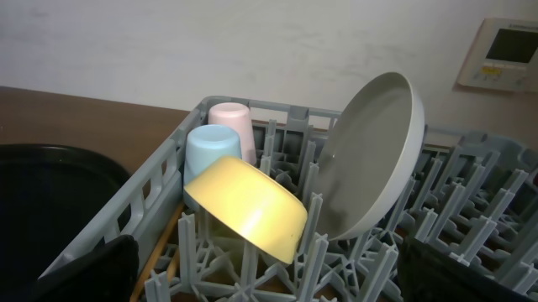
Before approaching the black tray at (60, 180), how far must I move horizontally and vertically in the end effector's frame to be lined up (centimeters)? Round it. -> It's 28 cm left and 12 cm down in the gripper's frame.
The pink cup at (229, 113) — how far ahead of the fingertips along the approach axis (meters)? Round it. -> Roughly 0.28 m ahead of the tips.
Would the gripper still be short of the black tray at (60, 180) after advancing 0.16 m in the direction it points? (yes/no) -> yes
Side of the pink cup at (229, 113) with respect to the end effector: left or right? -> The pink cup at (229, 113)? left.
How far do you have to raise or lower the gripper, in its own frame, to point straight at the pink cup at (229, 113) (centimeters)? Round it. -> The TCP, moving up or down in the gripper frame to center on the pink cup at (229, 113), needs to go 4 cm down.
